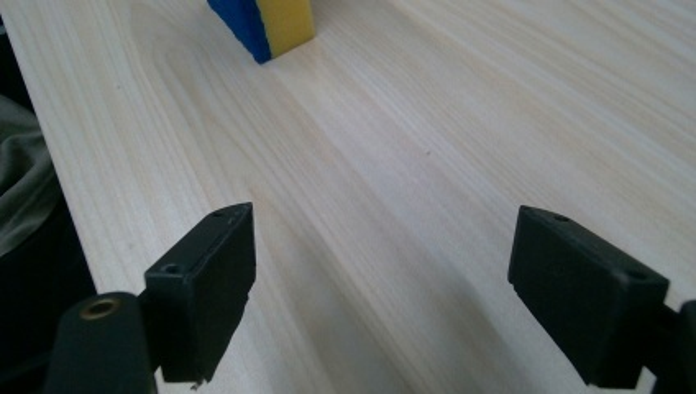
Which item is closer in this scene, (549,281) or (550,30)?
(549,281)

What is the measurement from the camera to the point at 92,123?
171 millimetres

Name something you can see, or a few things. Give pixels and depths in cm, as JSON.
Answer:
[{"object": "sponge", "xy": [265, 25], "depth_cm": 16.4}]

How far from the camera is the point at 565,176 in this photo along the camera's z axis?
13.9 centimetres

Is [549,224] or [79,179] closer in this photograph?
[549,224]

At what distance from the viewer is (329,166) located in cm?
14.9

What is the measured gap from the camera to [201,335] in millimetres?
67

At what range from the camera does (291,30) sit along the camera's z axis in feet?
0.57

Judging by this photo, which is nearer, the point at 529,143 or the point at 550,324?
the point at 550,324

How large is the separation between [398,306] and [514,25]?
0.15 meters

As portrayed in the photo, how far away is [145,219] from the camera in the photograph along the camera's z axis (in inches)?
5.76

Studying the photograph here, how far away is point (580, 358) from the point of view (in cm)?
7.3

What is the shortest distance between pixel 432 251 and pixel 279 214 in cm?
6.1

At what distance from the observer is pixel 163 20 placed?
0.656 ft

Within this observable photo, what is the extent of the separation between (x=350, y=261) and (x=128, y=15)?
19.6 cm

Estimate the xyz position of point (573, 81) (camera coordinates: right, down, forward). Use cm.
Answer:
(10.2, -5.2, 15.9)

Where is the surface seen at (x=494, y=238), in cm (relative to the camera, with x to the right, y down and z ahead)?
(5.5, 1.5, 13.1)

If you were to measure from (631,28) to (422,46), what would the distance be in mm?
99
